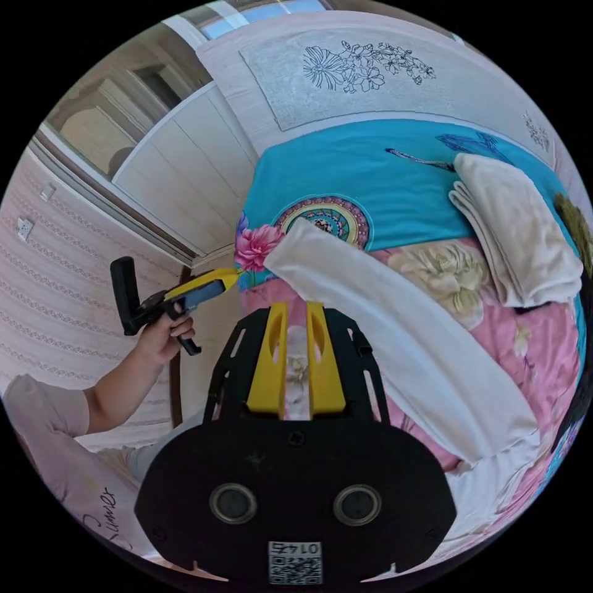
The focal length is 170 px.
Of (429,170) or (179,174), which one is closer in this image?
(429,170)

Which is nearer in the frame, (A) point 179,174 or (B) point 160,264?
(A) point 179,174

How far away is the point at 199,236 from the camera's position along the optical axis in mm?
948

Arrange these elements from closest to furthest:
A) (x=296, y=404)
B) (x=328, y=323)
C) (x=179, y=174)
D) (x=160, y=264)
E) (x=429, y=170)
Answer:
1. (x=328, y=323)
2. (x=296, y=404)
3. (x=429, y=170)
4. (x=179, y=174)
5. (x=160, y=264)

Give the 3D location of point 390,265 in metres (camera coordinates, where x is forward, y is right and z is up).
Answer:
(0.193, 0.113, 0.046)

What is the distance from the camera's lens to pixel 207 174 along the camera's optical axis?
0.567m

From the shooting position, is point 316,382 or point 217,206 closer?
point 316,382

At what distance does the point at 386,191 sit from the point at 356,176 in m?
0.062

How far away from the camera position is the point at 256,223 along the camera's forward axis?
27.6 cm

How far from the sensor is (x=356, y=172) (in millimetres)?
250

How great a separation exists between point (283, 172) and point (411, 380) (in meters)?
0.387

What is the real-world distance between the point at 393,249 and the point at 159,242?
1.328 metres

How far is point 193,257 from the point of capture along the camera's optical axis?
3.973ft

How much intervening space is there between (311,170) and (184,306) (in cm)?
31.7

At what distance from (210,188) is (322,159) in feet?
2.060

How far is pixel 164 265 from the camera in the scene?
39.36 inches

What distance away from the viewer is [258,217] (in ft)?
0.929

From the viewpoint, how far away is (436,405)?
0.349 ft

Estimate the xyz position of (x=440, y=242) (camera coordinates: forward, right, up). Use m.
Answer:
(0.186, 0.200, 0.085)

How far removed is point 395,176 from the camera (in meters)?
0.231

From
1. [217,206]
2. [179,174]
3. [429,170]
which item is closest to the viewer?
[429,170]

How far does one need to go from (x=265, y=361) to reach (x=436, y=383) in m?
0.147

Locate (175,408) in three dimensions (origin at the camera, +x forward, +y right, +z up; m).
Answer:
(0.839, -0.799, -0.688)
